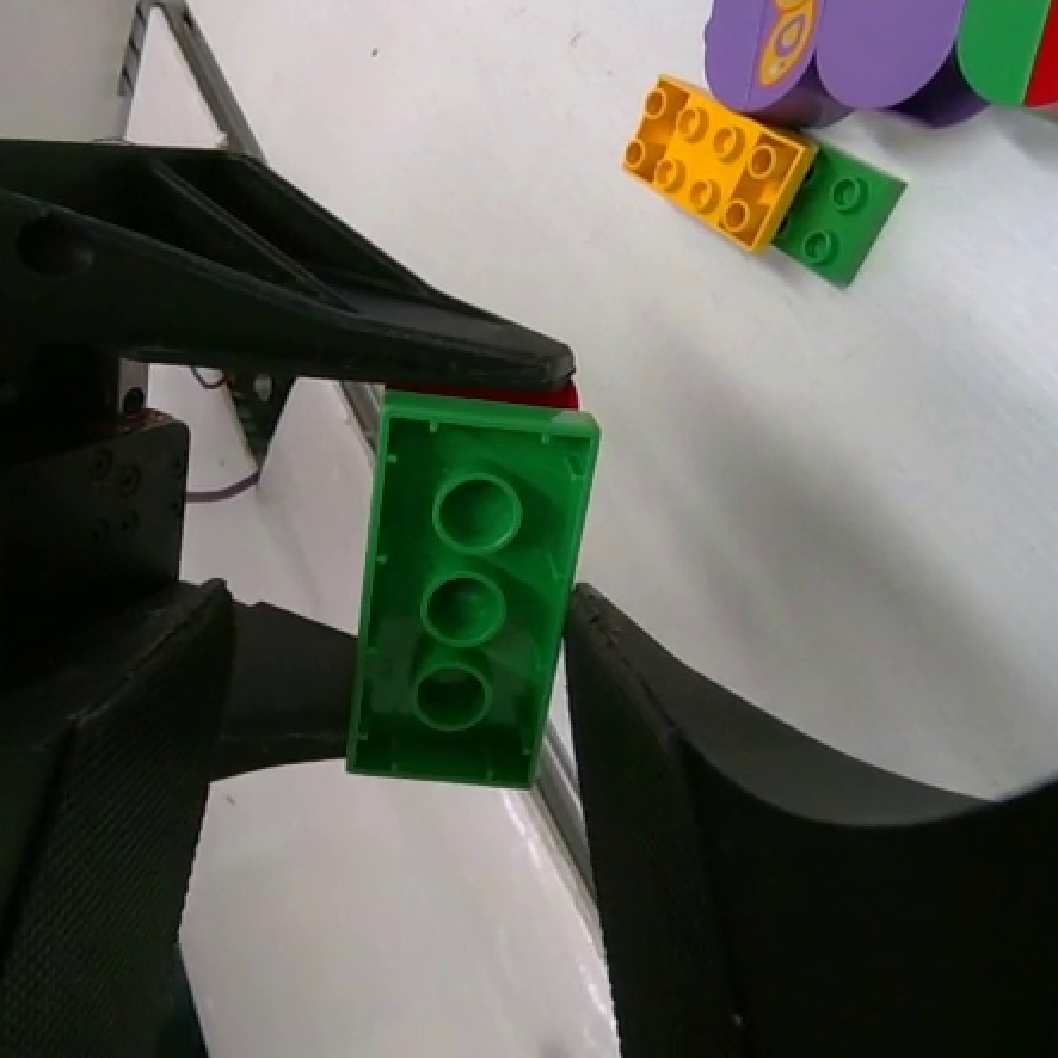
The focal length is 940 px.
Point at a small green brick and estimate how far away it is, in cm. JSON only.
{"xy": [837, 216], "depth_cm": 26.7}
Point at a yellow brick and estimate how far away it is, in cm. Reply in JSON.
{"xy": [720, 163], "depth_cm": 27.8}
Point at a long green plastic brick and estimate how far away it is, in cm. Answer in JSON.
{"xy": [481, 490], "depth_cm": 14.1}
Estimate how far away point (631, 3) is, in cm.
33.8
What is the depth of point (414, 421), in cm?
13.7
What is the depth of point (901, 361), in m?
0.264
